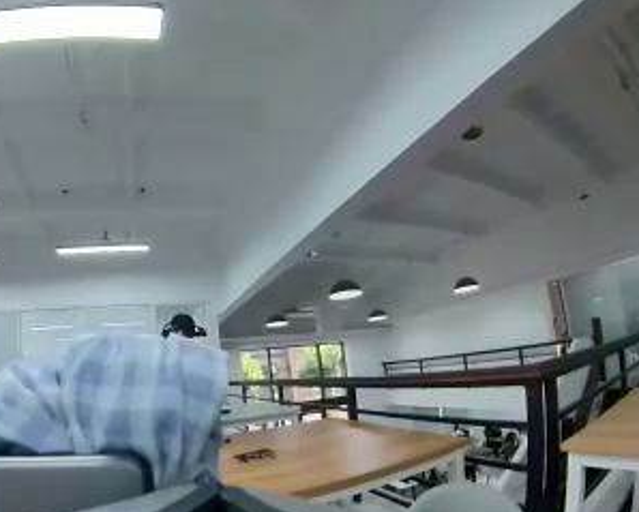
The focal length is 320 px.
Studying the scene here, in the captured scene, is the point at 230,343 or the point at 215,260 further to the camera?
the point at 230,343

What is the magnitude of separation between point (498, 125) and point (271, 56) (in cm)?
297.8

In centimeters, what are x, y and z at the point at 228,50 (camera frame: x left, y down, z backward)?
(66.2, -175.7, -254.7)

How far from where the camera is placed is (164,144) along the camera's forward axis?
3.380 m

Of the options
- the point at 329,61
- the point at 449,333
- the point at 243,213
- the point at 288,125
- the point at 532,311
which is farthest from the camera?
the point at 449,333

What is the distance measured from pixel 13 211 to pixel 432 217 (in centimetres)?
685.1

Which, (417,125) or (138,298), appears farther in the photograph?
(138,298)

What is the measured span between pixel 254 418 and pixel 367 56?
2.585 meters

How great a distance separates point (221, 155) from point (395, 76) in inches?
100.13

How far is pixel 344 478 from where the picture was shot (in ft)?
2.720

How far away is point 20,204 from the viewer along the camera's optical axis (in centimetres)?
322.1

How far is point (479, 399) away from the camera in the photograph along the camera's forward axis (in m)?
5.992

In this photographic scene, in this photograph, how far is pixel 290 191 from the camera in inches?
118.14

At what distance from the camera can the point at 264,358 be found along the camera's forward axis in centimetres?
659.4

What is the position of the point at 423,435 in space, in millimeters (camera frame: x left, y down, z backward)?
(-471, 723, -1243)

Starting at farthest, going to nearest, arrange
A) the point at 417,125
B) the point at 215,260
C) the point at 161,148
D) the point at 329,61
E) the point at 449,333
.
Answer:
the point at 449,333 > the point at 215,260 > the point at 161,148 > the point at 329,61 > the point at 417,125

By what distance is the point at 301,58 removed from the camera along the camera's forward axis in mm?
2738

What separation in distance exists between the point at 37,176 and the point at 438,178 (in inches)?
217.33

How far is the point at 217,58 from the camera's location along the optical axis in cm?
259.8

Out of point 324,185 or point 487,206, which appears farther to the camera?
point 487,206

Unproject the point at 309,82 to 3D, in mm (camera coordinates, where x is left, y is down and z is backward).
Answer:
(29, -1434, -2671)

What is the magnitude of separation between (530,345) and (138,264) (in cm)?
728.3

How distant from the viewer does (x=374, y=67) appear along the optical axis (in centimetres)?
198.9
